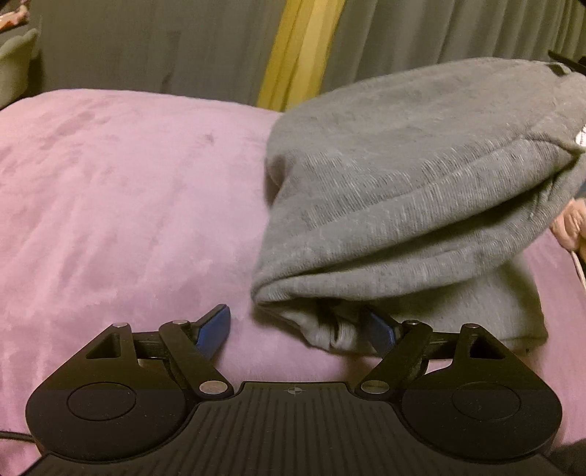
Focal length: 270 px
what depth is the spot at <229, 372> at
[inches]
5.3 in
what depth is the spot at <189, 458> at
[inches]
1.4 in
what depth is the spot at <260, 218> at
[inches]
9.1 in
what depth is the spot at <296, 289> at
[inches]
4.6 in
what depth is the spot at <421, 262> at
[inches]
4.0 in
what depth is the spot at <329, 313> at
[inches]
5.8 in
